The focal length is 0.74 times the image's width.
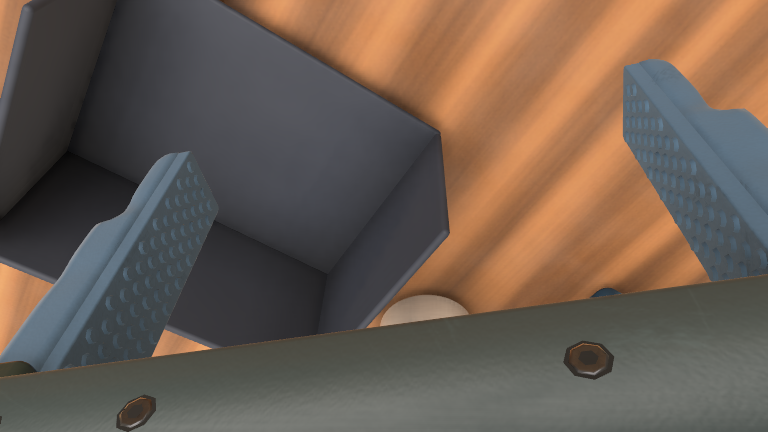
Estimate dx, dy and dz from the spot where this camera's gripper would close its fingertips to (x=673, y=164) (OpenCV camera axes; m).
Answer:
(0.052, 0.009, -0.040)

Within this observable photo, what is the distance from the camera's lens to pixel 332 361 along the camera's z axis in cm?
6.6

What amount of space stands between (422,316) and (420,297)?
0.018 meters

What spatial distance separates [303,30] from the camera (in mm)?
298

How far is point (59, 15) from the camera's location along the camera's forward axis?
0.222 meters

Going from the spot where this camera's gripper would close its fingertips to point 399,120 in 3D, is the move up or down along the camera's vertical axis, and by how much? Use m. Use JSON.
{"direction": "up", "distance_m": 0.033}

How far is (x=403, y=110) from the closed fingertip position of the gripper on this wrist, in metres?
0.167

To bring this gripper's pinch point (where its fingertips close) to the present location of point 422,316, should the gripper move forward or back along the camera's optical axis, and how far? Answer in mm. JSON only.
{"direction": "forward", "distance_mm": 232}

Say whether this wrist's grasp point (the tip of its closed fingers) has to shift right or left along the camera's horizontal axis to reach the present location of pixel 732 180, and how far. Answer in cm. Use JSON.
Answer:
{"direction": "right", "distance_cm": 5.3}

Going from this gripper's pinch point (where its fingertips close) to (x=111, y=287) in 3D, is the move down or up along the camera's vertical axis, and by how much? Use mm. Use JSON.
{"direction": "down", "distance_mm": 33}

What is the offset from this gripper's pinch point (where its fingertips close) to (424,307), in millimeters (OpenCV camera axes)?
(23, 81, 239)

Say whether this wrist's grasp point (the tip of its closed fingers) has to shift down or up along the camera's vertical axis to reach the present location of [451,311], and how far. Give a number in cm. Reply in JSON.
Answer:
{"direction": "down", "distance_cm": 8.4}

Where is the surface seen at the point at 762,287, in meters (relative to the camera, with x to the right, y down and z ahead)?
(0.040, 0.007, 0.060)

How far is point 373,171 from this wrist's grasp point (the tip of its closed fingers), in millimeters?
185

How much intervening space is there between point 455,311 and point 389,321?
0.150ft

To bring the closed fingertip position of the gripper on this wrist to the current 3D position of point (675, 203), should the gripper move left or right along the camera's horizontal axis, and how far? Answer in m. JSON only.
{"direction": "right", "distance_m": 0.053}

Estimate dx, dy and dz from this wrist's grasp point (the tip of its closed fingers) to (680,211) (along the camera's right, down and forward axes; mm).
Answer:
(54, 18, -37)

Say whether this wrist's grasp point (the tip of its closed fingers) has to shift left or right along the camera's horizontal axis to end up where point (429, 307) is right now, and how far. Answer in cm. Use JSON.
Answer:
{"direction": "right", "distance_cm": 2.6}

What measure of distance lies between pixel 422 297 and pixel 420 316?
0.018 metres

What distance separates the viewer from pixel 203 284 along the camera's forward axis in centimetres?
32.0
